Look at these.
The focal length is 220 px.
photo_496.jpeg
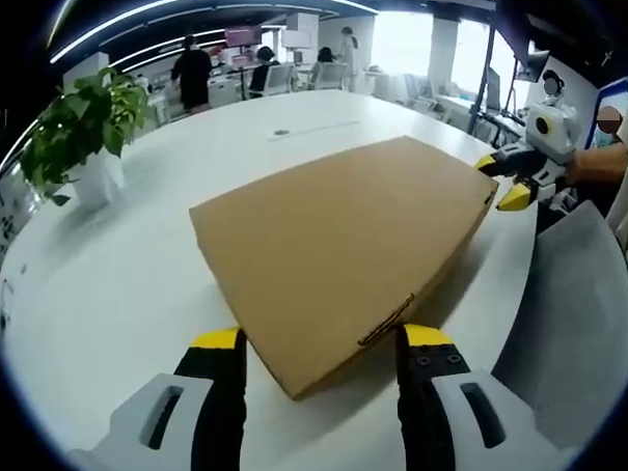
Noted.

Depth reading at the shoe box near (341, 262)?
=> Depth: 117 millimeters.
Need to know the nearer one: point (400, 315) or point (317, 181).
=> It looks like point (400, 315) is nearer.
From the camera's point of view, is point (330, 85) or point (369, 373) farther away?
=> Point (330, 85) lies farther out.
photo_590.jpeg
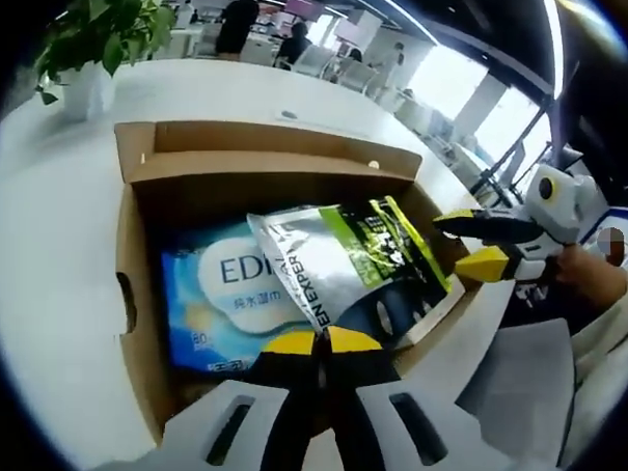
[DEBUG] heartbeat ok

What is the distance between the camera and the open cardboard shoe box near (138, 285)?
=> Maybe 87 millimeters.
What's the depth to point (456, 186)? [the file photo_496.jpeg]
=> Its depth is about 177 millimeters.
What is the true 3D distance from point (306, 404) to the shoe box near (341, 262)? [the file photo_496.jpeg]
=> Somewhere around 124 millimeters.
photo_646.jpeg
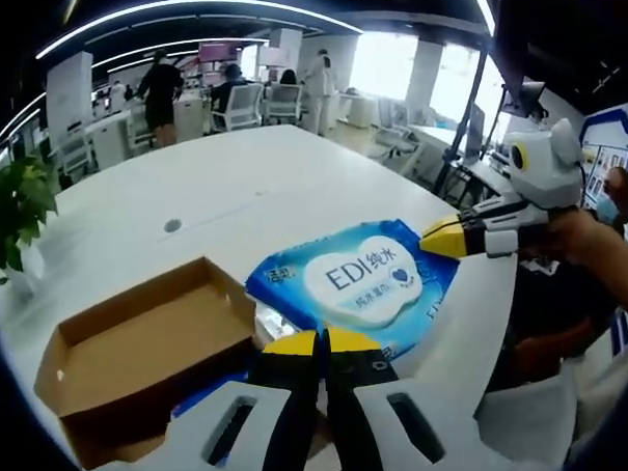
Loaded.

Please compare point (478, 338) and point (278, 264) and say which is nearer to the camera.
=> Point (278, 264) is in front.
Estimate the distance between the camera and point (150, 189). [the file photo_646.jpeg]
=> Depth: 474 millimeters.
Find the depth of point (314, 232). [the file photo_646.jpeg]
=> The depth is 423 millimeters.
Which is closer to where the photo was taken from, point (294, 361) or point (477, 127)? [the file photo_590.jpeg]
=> Point (294, 361) is in front.
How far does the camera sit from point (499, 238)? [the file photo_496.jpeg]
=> About 261 millimeters.
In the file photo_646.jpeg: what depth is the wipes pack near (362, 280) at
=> 158 millimeters, roughly.
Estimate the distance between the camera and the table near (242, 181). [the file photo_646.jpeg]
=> The depth is 537 millimeters.
